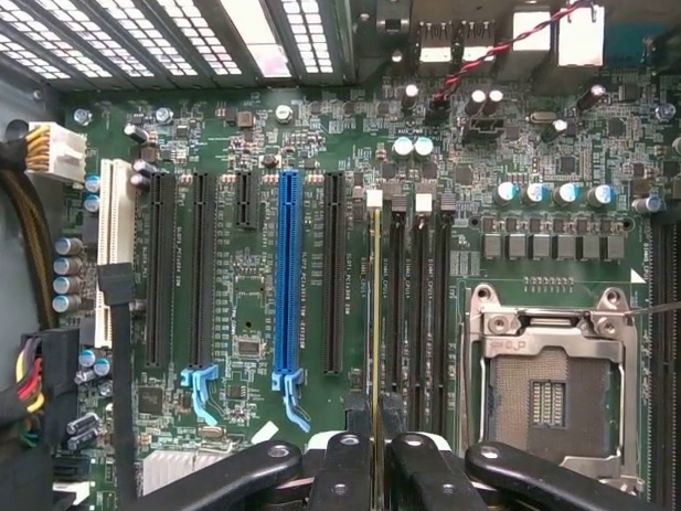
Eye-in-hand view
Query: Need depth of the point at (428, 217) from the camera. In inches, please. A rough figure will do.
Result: 7 in
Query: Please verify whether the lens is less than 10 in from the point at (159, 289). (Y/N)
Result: Y
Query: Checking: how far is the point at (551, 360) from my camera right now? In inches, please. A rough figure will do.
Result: 7 in
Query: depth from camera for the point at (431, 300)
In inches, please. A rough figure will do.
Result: 8 in
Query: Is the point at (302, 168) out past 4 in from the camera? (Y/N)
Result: Y
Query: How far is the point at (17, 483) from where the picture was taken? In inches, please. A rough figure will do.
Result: 7 in
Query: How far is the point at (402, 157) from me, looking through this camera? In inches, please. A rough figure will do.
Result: 8 in
